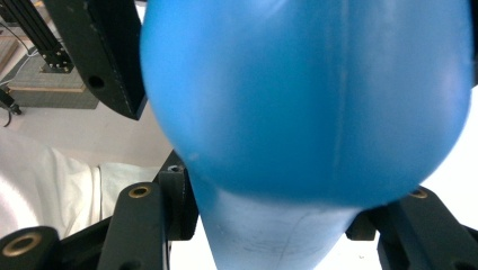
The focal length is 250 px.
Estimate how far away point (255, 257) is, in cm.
7.7
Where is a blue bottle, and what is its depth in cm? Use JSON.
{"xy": [309, 91], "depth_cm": 4.0}
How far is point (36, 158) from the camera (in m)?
0.359
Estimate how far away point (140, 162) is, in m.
1.078
